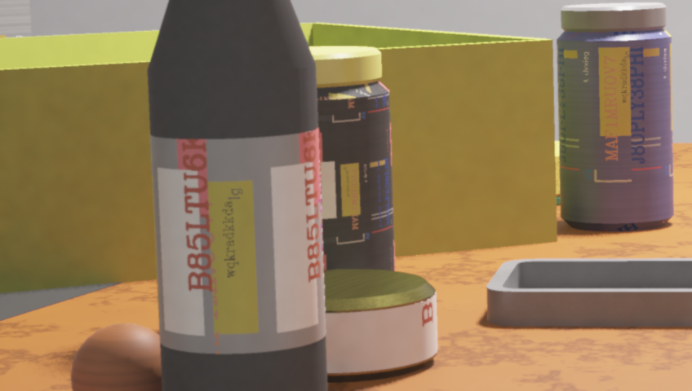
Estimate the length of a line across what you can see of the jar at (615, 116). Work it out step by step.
Actual size ≈ 6.9 cm
Edge pixels: (558, 118), (671, 116)
Size in pixels = √((671 - 558)² + (118 - 116)²) = 113 px
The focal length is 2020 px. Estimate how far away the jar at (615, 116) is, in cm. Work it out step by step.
Depth = focal length · actual size / size in pixels = 2020 · 6.9 / 113 = 123.3 cm
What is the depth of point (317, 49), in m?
0.95
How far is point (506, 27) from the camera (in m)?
3.55
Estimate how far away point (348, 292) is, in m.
0.84
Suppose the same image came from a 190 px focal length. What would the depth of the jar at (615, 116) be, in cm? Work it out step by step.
Depth = focal length · actual size / size in pixels = 190 · 6.9 / 113 = 11.6 cm
